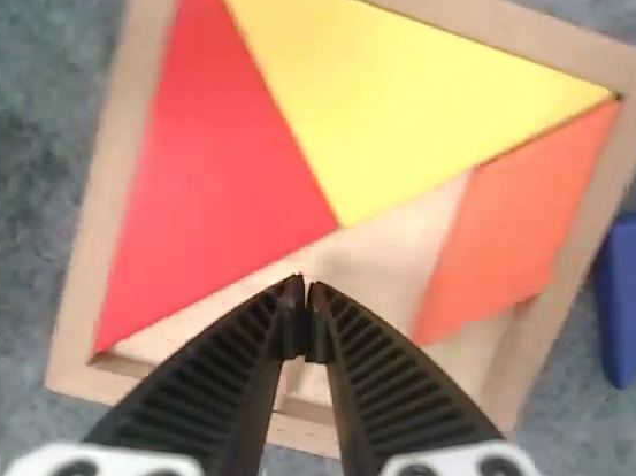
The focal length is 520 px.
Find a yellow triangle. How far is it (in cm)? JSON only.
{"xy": [395, 104], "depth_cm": 12.0}
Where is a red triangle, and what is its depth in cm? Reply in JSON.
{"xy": [225, 196], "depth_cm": 12.3}
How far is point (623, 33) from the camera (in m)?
0.127
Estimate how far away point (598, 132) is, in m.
0.123
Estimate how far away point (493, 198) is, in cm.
12.6
